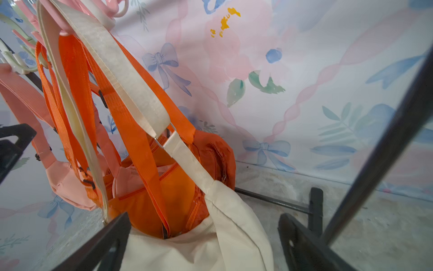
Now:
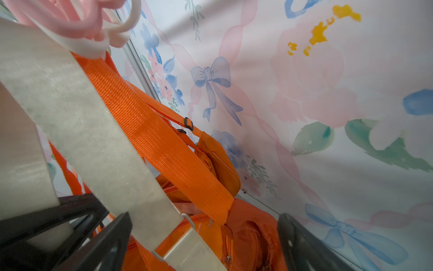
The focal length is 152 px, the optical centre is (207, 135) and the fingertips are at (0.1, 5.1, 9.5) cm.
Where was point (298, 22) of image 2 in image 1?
[213, 16]
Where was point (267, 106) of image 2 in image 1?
[206, 75]
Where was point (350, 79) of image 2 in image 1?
[244, 48]
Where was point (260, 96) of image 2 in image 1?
[200, 69]
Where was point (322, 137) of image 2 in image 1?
[240, 88]
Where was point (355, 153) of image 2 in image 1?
[256, 92]
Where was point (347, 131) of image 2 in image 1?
[250, 80]
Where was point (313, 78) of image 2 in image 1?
[227, 50]
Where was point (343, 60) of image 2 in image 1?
[238, 38]
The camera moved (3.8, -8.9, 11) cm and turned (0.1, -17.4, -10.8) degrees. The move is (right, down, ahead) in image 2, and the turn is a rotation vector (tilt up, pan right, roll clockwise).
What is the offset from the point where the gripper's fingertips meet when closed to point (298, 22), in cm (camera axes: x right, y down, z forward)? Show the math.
Same point in image 1: (213, 16)
Lens distortion: small, but non-square pixels can throw off triangulation
Depth by eye ≈ 19.4 cm
Right of the camera ≈ 11.8 cm
Down from the camera ≈ -13.6 cm
From the fingertips = (right, down, depth) − fingertips = (11.8, -13.6, 19.4) − (0.1, 5.1, 9.5) = (11.7, -18.7, 9.9) cm
Is that point where the fingertips would close? no
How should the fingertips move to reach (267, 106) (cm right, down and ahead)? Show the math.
Same point in image 1: (206, 75)
Lens distortion: small, but non-square pixels can throw off triangulation
Depth by eye ≈ 29.2 cm
Right of the camera ≈ 11.6 cm
Down from the camera ≈ -5.3 cm
From the fingertips = (right, down, depth) − fingertips = (11.6, -5.3, 29.2) − (0.1, 5.1, 9.5) = (11.5, -10.4, 19.7) cm
Is that point where the fingertips would close? no
